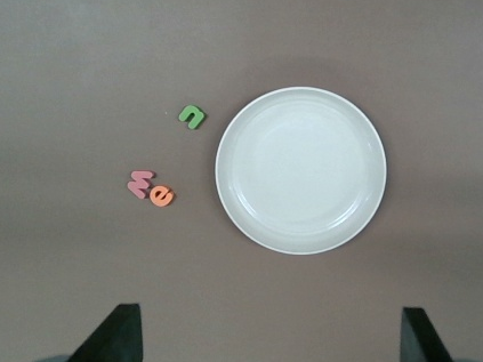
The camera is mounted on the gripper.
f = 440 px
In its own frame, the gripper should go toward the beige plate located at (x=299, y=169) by nine millimetres to the right and one millimetre up.
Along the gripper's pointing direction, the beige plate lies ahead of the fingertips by three hundred seventy millimetres.
